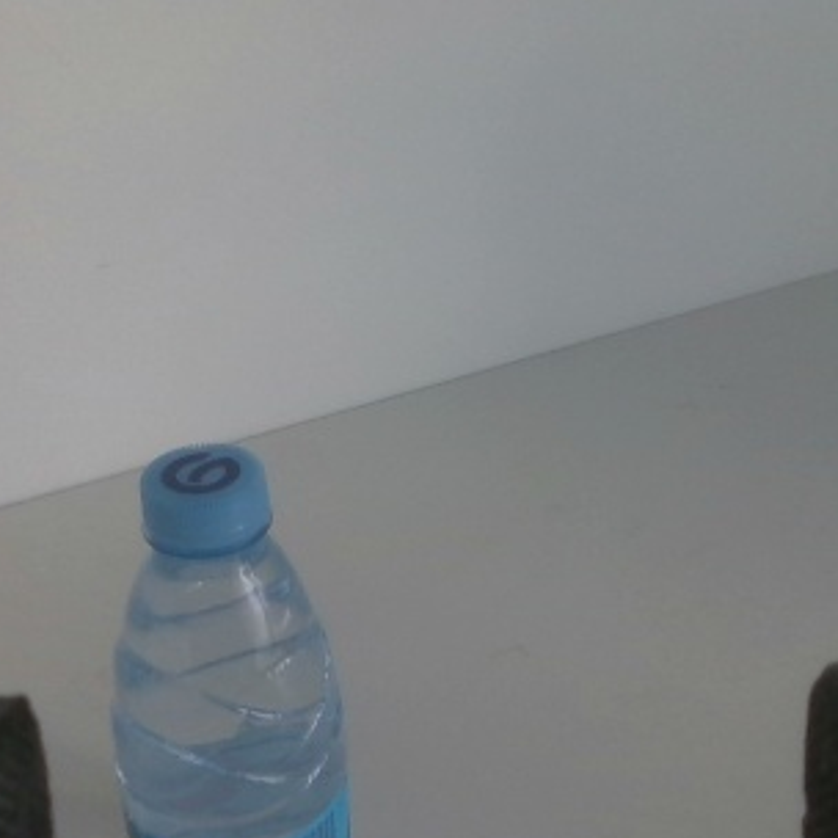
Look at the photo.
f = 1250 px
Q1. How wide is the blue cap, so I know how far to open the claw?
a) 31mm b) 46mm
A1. a

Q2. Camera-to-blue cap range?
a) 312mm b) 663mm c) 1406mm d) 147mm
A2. a

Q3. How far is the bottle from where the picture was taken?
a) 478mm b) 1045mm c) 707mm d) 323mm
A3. d

